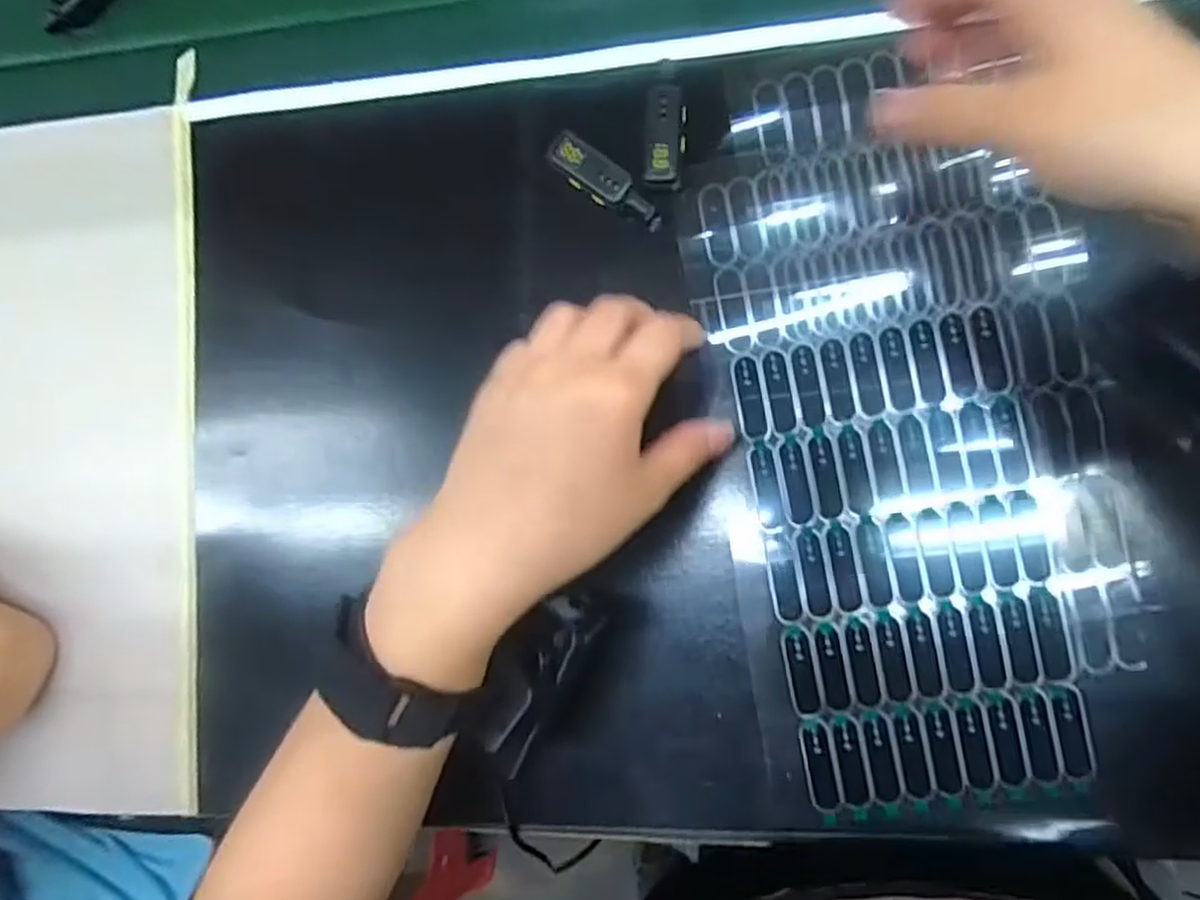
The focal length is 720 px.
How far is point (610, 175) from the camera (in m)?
0.331
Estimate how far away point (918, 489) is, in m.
0.312
